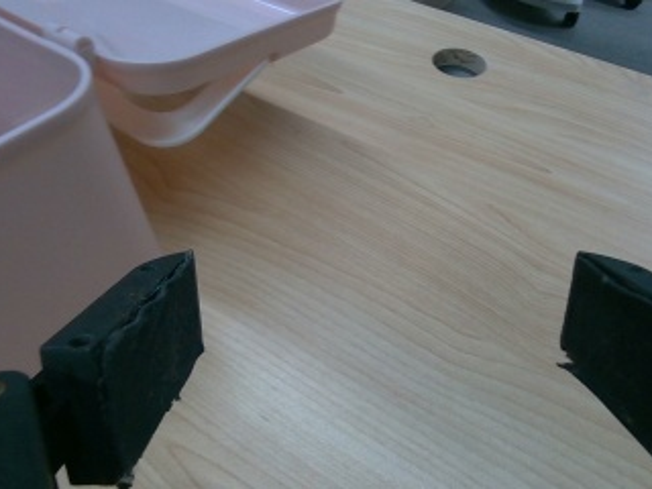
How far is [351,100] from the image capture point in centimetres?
36.7

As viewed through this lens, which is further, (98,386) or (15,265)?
(15,265)

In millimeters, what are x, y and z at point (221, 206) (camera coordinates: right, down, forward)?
(-69, -25, 294)

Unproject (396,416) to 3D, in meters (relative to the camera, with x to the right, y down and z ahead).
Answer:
(0.034, 0.083, 0.212)

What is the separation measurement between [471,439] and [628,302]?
0.155 meters

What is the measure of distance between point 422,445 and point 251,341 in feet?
0.327

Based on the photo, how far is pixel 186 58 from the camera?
18.6 centimetres

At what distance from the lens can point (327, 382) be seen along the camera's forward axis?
0.730 ft

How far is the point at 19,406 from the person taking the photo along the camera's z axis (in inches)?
2.30

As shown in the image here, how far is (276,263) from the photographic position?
26.7cm

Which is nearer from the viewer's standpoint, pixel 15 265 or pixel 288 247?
pixel 15 265

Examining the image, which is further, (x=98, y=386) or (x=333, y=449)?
(x=333, y=449)

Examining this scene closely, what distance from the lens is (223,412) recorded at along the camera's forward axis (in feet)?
0.702

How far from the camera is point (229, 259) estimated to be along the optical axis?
268 mm

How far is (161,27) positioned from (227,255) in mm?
136

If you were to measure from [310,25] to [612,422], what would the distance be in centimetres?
25.8

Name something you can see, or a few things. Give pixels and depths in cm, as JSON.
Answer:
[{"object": "box wall", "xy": [3, 204], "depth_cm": 14.9}]

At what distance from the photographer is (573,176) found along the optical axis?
31.4cm
